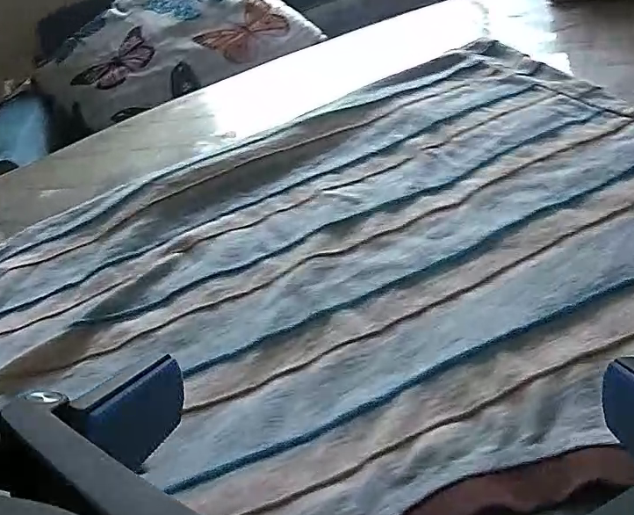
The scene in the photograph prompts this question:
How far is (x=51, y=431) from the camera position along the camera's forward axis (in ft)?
0.299

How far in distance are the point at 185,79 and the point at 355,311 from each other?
1356 millimetres

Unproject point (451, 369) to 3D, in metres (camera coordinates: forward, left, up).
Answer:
(0.229, -0.047, -0.040)

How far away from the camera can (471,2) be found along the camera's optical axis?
25.08 inches

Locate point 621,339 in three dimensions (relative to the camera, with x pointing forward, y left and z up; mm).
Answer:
(210, -105, -30)

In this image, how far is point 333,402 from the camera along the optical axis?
23.8cm

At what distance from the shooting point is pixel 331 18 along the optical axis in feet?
6.231

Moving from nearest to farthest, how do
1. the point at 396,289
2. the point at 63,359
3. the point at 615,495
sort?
1. the point at 615,495
2. the point at 396,289
3. the point at 63,359

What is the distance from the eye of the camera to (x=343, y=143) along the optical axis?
424mm

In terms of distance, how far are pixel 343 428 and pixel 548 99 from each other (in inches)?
10.24

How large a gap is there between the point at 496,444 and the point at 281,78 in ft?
1.531

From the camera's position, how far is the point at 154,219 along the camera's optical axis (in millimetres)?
411

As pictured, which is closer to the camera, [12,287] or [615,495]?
[615,495]

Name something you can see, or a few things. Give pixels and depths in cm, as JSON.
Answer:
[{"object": "butterfly pillow", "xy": [178, 41], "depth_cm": 154.0}]

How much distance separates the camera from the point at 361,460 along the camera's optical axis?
20.8 centimetres

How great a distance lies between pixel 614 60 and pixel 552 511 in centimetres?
35.5

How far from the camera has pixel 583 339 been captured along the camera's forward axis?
8.54 inches

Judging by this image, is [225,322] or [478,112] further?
[478,112]
